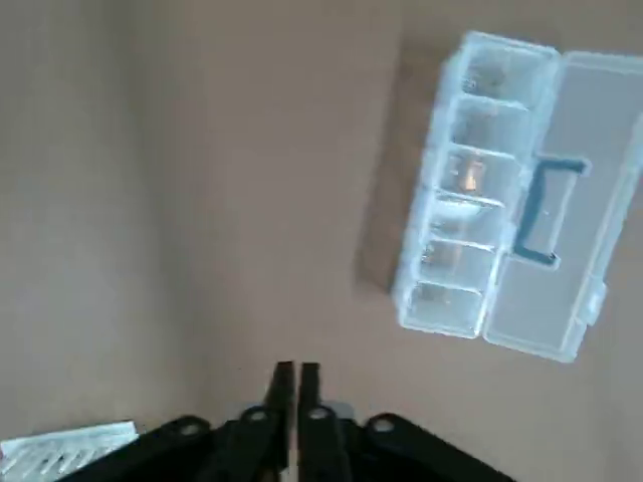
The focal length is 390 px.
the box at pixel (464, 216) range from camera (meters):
0.51
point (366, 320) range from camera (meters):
0.60
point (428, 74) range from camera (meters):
0.52
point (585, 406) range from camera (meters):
0.63
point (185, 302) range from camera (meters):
0.59
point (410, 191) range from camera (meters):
0.56
